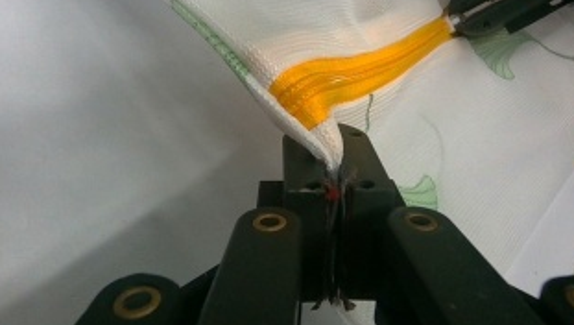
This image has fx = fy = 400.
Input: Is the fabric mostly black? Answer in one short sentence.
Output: No, the fabric is mostly white.
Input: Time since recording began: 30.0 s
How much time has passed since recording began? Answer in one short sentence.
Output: 30.0 seconds have passed since recording began.
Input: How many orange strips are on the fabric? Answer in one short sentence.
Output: There is one orange strip on the fabric.
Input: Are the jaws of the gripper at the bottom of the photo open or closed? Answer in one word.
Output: Closed
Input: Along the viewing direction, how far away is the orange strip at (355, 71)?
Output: 0.160 meters
